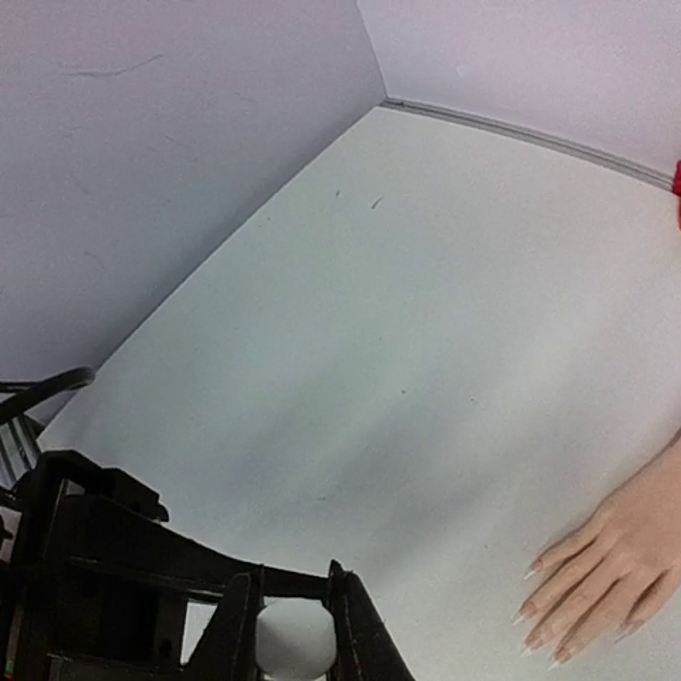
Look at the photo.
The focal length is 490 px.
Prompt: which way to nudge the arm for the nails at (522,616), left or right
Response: I'd say right.

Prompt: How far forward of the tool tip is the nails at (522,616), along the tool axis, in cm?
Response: Close to 10.7 cm.

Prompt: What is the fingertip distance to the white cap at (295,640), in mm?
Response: 17 mm.

